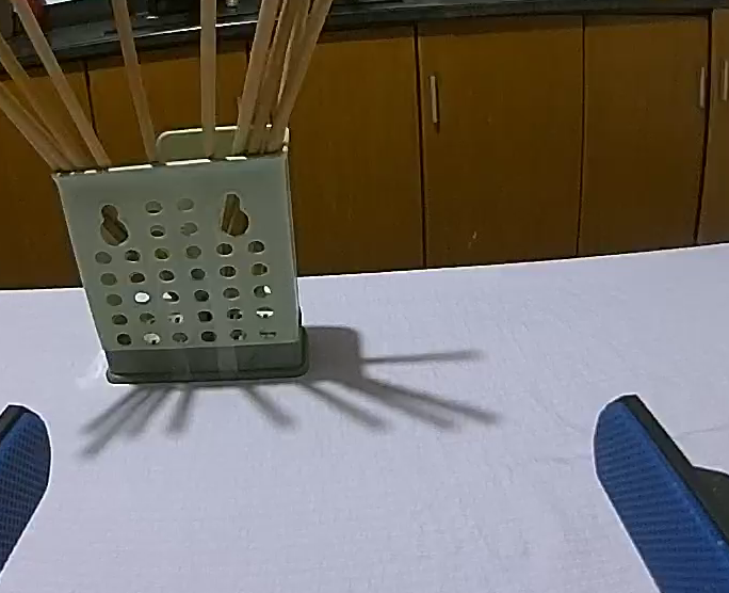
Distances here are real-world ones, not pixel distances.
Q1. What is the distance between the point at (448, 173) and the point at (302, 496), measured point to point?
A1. 133.1 cm.

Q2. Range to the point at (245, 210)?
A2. 35.6 cm.

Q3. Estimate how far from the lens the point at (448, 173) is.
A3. 156.7 cm.

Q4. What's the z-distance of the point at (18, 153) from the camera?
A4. 141.0 cm.

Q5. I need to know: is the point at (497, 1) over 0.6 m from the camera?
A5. Yes.

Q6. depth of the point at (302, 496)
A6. 31.8 cm.

